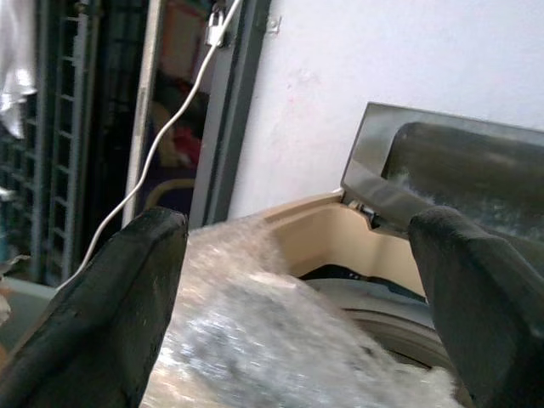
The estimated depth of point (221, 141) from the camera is 0.811 m.
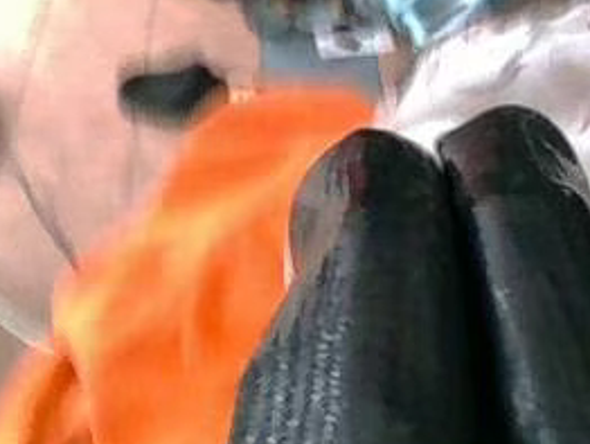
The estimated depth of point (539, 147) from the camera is 0.084 m.
